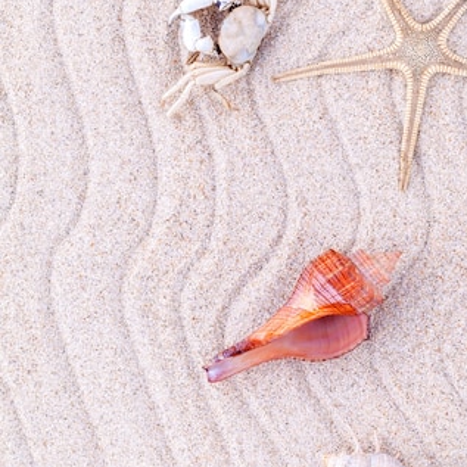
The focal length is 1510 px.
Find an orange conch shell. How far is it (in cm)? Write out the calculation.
Location: (315, 314)
Endpoints: (209, 380), (399, 255)
Size in the image = sqrt((399 - 209)^2 + (380 - 255)^2) = 227 px
Physical size ≈ 7.9 cm
Depth = focal length * physical size / size in the image = 1510 * 7.9 / 227 = 52.6 cm
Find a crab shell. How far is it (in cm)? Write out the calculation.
Location: (242, 34)
Endpoints: (230, 64), (254, 6)
Size in the image = sqrt((254 - 230)^2 + (64 - 6)^2) = 63 px
Physical size ≈ 2.2 cm
Depth = focal length * physical size / size in the image = 1510 * 2.2 / 63 = 52.7 cm
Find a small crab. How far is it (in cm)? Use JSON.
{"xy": [232, 27], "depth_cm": 52.5}
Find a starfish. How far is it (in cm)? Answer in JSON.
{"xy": [422, 47], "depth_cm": 53.4}
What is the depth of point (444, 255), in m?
0.542
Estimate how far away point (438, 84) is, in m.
0.540
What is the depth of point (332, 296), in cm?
51.9
